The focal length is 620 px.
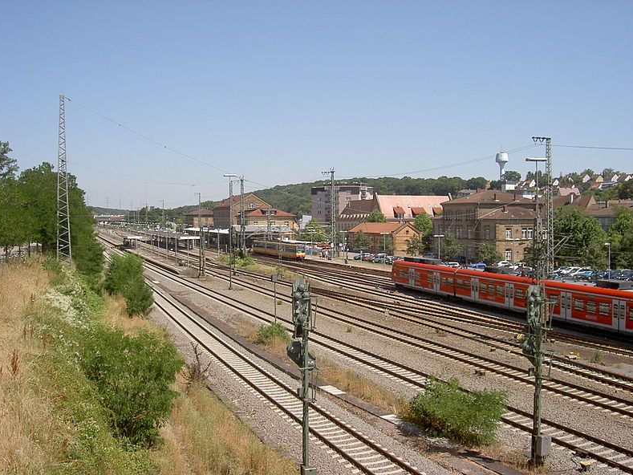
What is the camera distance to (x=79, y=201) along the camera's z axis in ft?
173

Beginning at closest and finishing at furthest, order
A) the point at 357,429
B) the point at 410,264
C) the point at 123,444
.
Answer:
the point at 123,444
the point at 357,429
the point at 410,264

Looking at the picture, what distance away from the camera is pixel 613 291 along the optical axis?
26.4 meters

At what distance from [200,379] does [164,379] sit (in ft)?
20.7

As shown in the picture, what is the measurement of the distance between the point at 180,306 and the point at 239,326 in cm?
954

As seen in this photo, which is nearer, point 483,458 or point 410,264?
point 483,458

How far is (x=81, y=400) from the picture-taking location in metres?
12.2

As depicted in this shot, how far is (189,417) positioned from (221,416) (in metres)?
0.98

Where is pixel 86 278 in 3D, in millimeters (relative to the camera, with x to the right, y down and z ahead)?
(-14305, 2519, 38585)

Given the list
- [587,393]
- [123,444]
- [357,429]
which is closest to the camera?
[123,444]

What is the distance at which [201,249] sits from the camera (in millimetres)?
57400

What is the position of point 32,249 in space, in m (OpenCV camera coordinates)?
(-26.96, 1.18, 58.95)

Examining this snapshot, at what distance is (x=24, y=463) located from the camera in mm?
9107

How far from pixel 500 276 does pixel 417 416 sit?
65.2 ft

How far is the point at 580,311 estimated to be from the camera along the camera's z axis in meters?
28.2

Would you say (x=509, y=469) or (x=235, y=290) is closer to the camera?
(x=509, y=469)

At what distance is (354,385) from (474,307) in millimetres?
19906

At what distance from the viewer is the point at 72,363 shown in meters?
14.1

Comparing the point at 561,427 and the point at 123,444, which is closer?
the point at 123,444

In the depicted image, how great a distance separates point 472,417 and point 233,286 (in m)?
37.4

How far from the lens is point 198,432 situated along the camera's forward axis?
14.6m

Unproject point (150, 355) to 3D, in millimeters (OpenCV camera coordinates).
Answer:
(-3782, 2696, 14146)

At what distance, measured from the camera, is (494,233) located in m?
66.3
